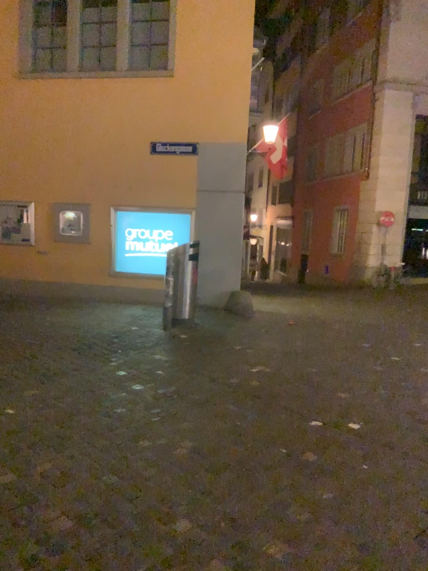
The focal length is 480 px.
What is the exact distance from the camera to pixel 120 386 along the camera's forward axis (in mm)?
4355

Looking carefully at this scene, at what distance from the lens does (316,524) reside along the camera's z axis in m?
2.42

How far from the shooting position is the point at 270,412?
12.7 ft

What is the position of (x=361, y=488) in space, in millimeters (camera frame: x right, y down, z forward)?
(862, 1218, 2777)

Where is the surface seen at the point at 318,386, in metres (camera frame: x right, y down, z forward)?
(1.01, 1.02, 4.56)

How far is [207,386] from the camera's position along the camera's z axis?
447 centimetres

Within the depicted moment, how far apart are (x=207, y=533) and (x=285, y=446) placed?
1094 millimetres

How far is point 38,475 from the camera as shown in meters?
2.78

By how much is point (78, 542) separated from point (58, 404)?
1.75 meters

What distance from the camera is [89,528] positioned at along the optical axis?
2.33m

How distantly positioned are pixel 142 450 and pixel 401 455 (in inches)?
68.7

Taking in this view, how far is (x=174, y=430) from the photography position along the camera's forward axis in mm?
3465

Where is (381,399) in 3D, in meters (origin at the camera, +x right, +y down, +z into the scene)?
(1.51, 1.08, 4.29)

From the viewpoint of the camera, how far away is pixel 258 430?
353 centimetres

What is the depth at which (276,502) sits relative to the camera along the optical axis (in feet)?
8.55
